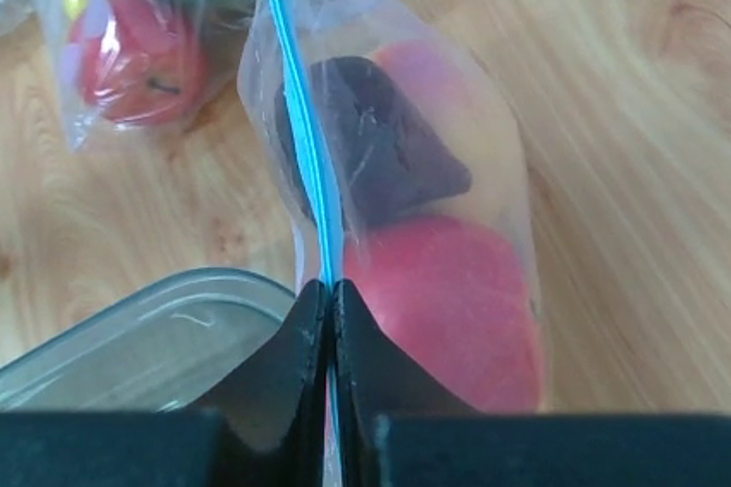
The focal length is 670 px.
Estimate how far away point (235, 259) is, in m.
0.387
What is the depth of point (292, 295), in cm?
28.3
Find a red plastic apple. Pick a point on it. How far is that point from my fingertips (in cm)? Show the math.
Where the fingertips would meet: pixel (332, 302), depth: about 14.9 cm
Red plastic apple: pixel (144, 64), depth: about 36.2 cm
Ahead = object depth - fingertip depth = 36.2 - 14.9 = 21.3 cm
Right of the fingertips: about -10.4 cm
Down from the fingertips: about -10.1 cm
Distance = sqrt(ahead^2 + right^2 + down^2) = sqrt(21.3^2 + (-10.4)^2 + (-10.1)^2) = 25.8 cm
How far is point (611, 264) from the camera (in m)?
0.317
